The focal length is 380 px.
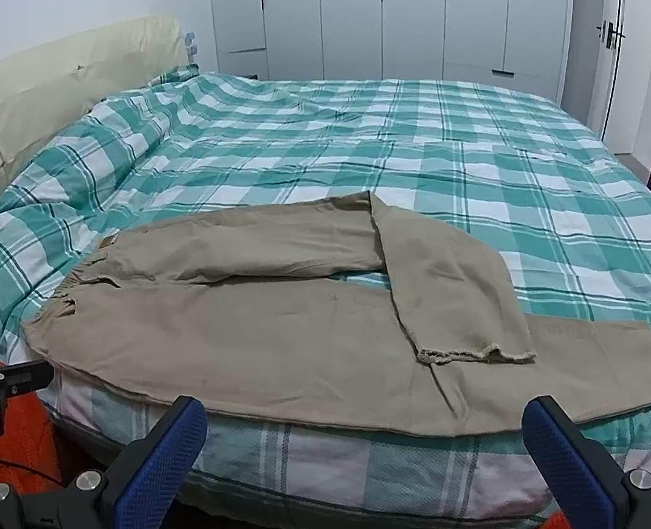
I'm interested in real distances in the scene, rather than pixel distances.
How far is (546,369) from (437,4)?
2318mm

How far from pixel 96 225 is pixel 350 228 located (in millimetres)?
599

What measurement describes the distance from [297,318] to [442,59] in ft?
7.380

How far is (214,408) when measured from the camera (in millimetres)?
328

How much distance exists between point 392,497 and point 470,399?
0.116 meters

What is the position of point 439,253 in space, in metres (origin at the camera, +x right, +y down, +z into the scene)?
(0.154, -0.016, 0.486)

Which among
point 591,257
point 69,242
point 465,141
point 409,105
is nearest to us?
point 591,257

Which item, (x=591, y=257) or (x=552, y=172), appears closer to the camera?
(x=591, y=257)

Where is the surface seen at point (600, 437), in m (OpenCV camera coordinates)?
(0.252, 0.158, 0.248)

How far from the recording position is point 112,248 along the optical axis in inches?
23.82

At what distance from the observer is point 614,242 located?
51.1 cm

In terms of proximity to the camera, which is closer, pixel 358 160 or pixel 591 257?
pixel 591 257

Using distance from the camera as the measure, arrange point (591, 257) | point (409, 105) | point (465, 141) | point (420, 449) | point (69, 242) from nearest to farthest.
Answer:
point (420, 449), point (591, 257), point (69, 242), point (465, 141), point (409, 105)

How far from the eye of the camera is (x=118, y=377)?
0.365 meters

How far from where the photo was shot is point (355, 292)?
18.77 inches

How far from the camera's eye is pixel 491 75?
2.016 meters

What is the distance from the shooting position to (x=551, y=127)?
3.323 ft

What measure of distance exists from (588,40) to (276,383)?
2769 millimetres

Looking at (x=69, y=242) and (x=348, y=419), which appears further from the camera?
(x=69, y=242)

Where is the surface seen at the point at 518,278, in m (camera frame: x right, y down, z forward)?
(0.270, 0.017, 0.474)

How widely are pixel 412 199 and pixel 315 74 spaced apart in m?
2.021

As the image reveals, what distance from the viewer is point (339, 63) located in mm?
2222

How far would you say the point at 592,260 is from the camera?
48.8 cm
